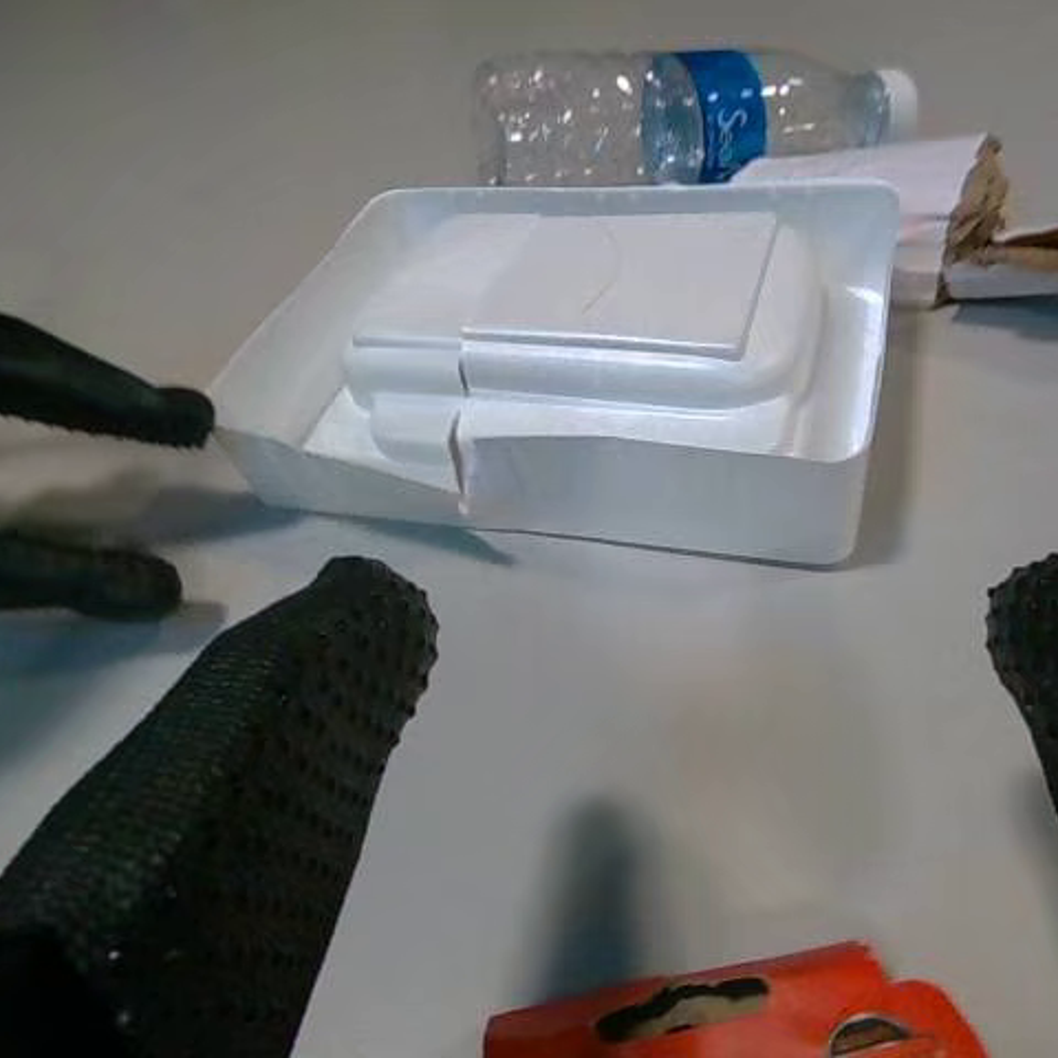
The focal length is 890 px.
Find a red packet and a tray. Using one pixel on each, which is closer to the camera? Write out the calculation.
Red packet: pixel (741, 1028), depth ≈ 10.9 cm
Tray: pixel (609, 355), depth ≈ 18.7 cm
Compare the depths: 10.9 < 18.7
Answer: red packet
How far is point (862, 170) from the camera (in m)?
0.242
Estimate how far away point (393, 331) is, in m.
0.203
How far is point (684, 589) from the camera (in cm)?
17.6
